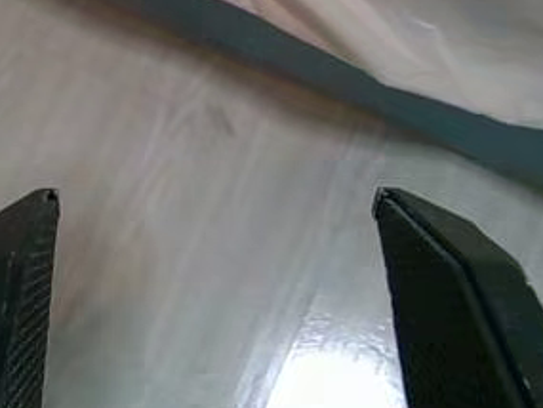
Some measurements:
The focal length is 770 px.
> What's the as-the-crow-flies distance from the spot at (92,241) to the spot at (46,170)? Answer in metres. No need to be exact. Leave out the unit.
0.08
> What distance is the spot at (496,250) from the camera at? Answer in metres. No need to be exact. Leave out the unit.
0.10
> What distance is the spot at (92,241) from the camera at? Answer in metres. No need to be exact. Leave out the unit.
0.67
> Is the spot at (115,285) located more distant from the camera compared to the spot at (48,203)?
yes
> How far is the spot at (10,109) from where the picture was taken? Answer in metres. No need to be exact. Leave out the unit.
0.70
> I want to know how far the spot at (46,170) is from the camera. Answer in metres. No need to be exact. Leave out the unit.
0.69
